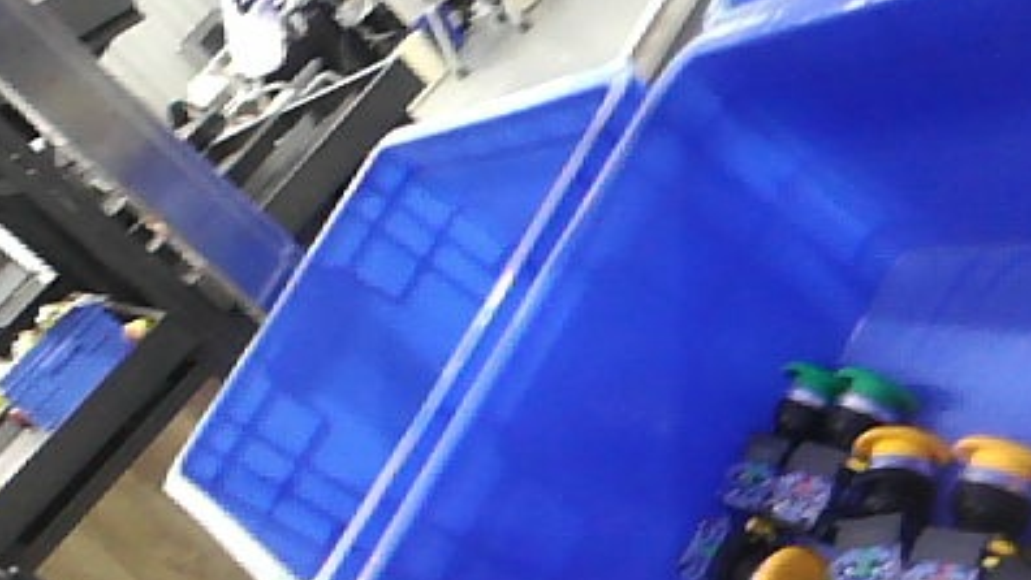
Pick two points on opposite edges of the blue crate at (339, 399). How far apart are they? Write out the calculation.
True span ≈ 31.8 cm
Opposite edges: (242, 561), (515, 100)
Span in pixels = √((515 - 242)² + (561 - 100)²) = 536 px
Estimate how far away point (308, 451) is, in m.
0.993
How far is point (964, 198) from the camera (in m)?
0.571
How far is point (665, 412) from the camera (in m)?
0.609
